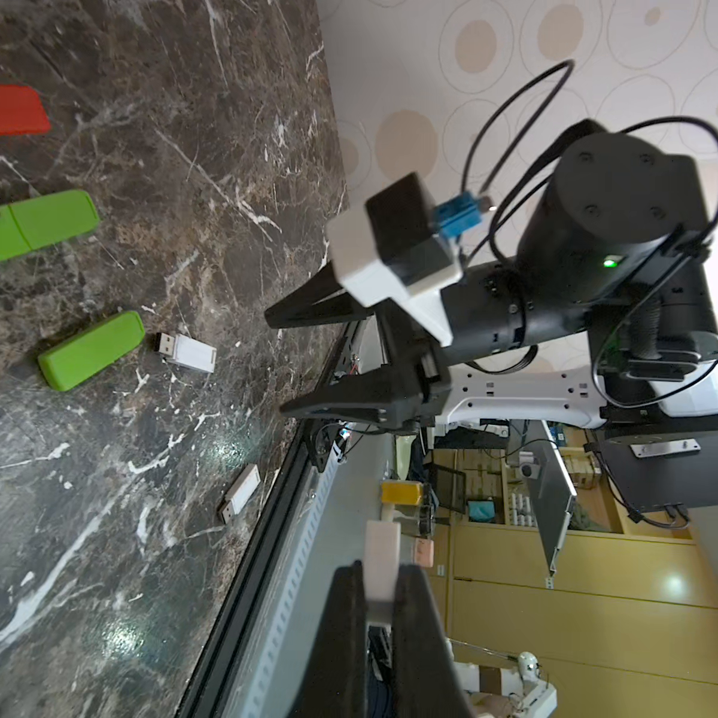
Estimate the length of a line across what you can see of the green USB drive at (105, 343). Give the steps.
Physical size ≈ 5.5 cm
Edge pixels: (45, 377), (142, 324)
Size in pixels = √((142 - 45)² + (377 - 324)²) = 111 px
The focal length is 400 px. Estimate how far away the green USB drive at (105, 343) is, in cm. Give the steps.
Distance = focal length × physical size / size in pixels = 400 × 5.5 / 111 = 19.8 cm
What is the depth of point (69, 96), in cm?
20.0
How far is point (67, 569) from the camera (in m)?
0.198
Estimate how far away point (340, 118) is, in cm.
65.2
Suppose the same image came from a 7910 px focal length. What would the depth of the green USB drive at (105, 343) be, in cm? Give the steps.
Distance = focal length × physical size / size in pixels = 7910 × 5.5 / 111 = 391.9 cm
